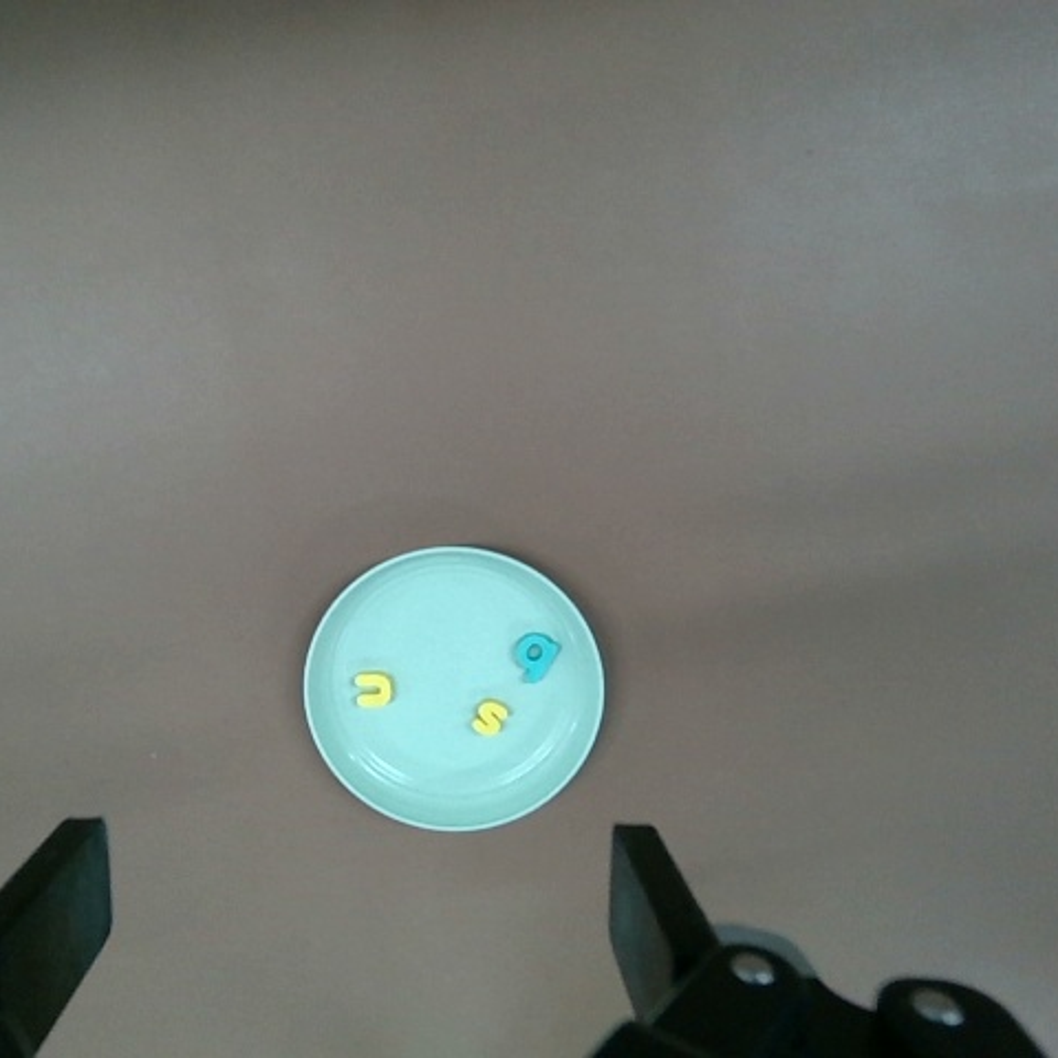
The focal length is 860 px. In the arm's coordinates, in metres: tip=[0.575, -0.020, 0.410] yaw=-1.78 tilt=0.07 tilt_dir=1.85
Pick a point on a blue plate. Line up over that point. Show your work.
Blue plate: at (486, 721)
Where the gripper would land: (439, 531)
Offset right in the image ≈ 0.031 m
Offset up in the image ≈ -0.131 m
Image right, in the arm's axes = (cos(yaw), sin(yaw)) = (cos(-1.78), sin(-1.78)) = (-0.208, -0.978)
Image up, in the arm's axes = (-sin(yaw), cos(yaw)) = (0.978, -0.208)
Move = offset right * image right + offset up * image up = 0.031 * (-0.208, -0.978) + (-0.131) * (0.978, -0.208) = (-0.135, -0.003) m
Target = tip + move = (0.575, -0.020) + (-0.135, -0.003) = (0.440, -0.023) m
Length of the move = sqrt((-0.135)^2 + (-0.003)^2) = 0.135 m
Lined up already (within 0.02 m)? 0.135 >= 0.02, so no
